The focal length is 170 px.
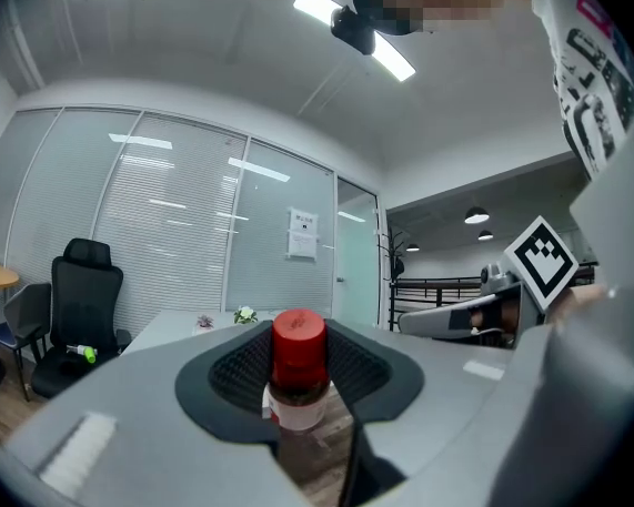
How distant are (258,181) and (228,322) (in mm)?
1200

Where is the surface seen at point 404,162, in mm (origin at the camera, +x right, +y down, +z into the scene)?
(1476, -1468, 2390)

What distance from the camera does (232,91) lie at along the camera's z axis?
48.65 inches

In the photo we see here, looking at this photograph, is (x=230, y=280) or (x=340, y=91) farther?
(x=340, y=91)

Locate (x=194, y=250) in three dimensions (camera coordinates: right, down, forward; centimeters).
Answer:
(-89.3, -1.3, 104.3)

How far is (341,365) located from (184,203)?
4.703ft

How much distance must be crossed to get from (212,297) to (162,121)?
1.622m

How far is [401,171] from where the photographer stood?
2.441 m

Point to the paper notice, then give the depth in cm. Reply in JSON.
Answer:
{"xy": [302, 234], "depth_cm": 161.7}

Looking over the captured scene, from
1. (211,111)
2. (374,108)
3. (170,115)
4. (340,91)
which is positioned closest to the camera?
(170,115)

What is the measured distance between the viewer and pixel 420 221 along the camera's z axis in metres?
2.922

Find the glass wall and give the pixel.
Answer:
(170, 236)

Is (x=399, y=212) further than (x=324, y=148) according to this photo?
Yes

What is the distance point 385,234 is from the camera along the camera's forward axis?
251.0 centimetres

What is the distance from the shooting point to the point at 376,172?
262.3 centimetres

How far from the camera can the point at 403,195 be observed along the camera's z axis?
7.877 feet

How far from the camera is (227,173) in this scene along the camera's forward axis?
1.213 m

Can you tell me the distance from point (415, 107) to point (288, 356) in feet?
11.192

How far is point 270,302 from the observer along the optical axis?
1379mm
